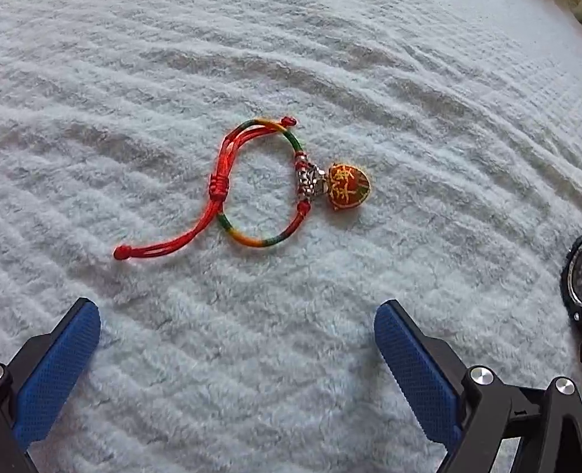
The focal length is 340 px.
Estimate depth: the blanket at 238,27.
20.1 cm, roughly.

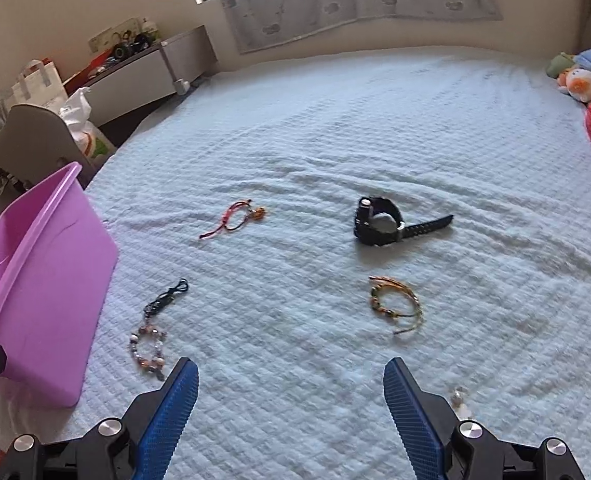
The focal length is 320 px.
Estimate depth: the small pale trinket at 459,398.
24.1 cm, roughly.

